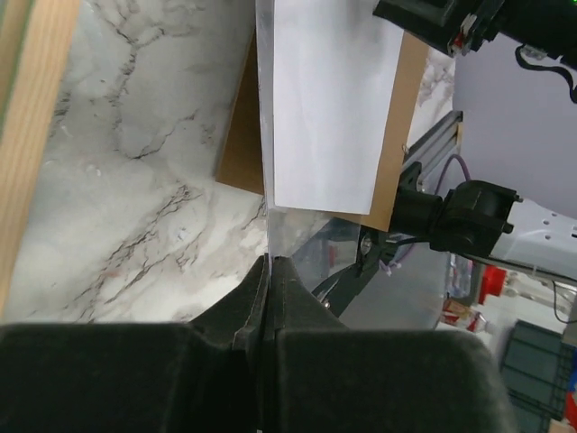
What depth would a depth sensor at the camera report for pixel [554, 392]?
2070 millimeters.
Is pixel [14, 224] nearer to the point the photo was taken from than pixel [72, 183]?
Yes.
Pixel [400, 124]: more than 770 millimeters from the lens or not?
No.
